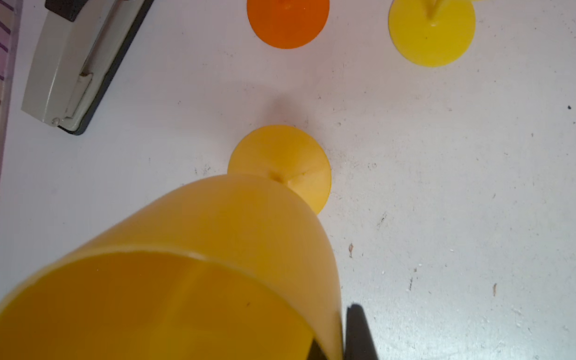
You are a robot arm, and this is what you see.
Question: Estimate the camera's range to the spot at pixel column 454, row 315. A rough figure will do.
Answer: The spot at pixel column 454, row 315 sits about 25 cm away.

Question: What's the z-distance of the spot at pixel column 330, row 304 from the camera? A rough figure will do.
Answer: I'd say 9 cm.

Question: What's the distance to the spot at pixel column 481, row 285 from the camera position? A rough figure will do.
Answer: Maybe 25 cm.

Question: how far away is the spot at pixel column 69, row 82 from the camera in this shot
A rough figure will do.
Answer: I'd say 29 cm.

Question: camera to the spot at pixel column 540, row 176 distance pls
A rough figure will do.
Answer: Roughly 24 cm from the viewpoint.

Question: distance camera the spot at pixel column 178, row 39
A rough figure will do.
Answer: I'd estimate 30 cm.

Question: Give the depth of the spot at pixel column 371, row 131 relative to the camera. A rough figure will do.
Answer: Maybe 26 cm.

